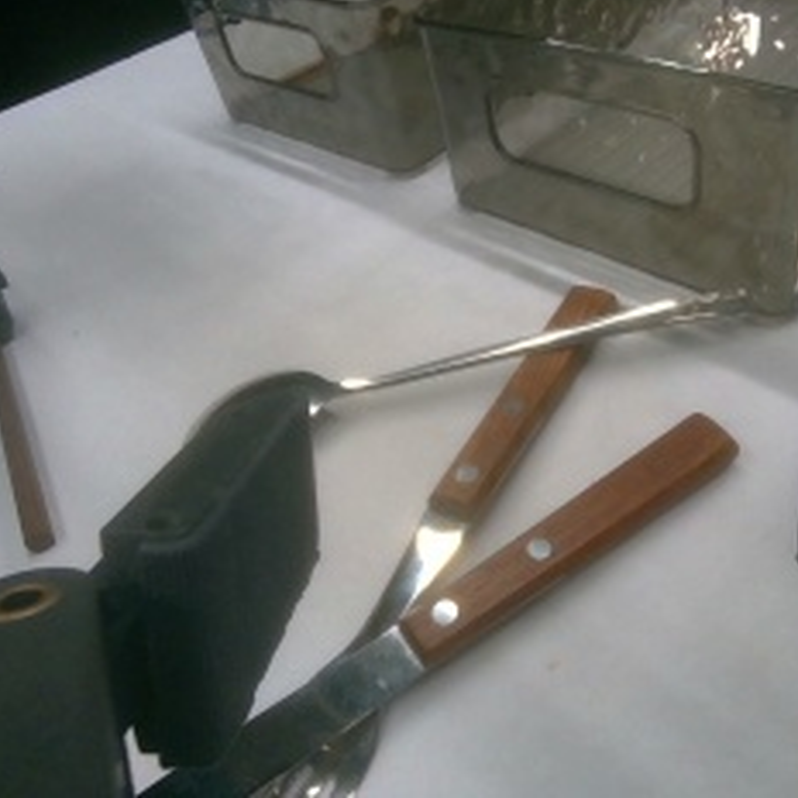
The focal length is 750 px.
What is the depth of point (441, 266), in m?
0.29
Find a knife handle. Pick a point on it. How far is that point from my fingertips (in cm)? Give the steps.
Where the fingertips would meet: pixel (549, 429), depth ≈ 11.2 cm
Knife handle: pixel (682, 462), depth ≈ 19.3 cm
Ahead = object depth - fingertip depth = 19.3 - 11.2 = 8.1 cm
Right of the fingertips ≈ 4.1 cm
Down from the fingertips ≈ 1.3 cm
Distance = √(ahead² + right² + down²) = √(8.1² + 4.1² + 1.3²) = 9.2 cm
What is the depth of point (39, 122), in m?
0.45
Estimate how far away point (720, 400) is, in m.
0.22
